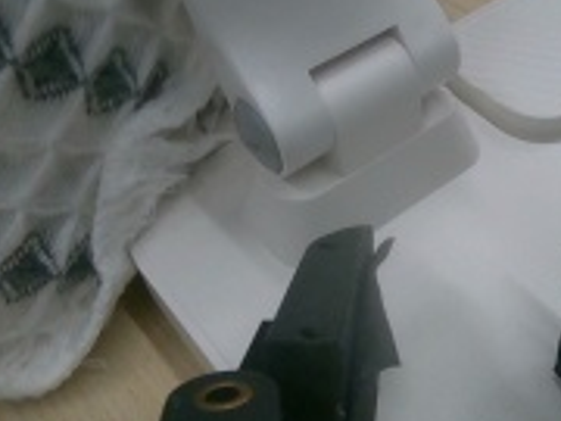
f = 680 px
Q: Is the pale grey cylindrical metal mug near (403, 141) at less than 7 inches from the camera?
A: No pale grey cylindrical metal mug in view.
Q: camera to pixel (14, 204) distance pls
Answer in inches.
A: 5.0
Q: From this vantage point, how far off is pixel (428, 213), in inches?
A: 5.0
